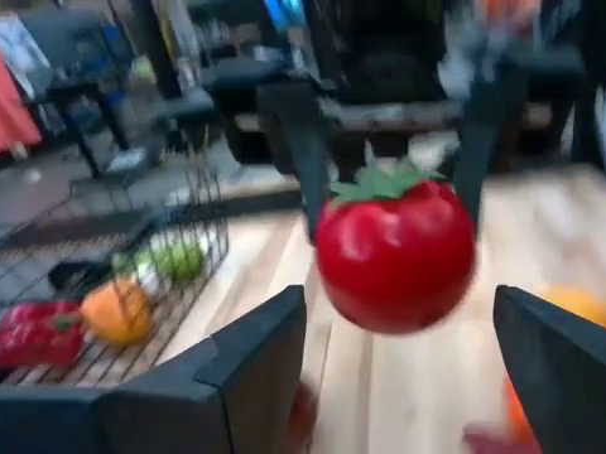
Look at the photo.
[request] If the image is read out row by row starting from the top, is the red tomato @ (395, 244) reached after the pepper @ (37, 336)?
[reply] no
[request] If the image is turned a quarter turn counterclockwise, does the pepper @ (37, 336) end up higher or lower than the red tomato @ (395, 244)?
[reply] lower
[request] In standard image pixel coordinates, would the check x(the pepper @ (37, 336)) < x(the red tomato @ (395, 244)) pass?
[reply] yes
[request] If the pepper @ (37, 336) and the red tomato @ (395, 244) were towed in a line straight toward the camera, would the red tomato @ (395, 244) be in front?
[reply] yes
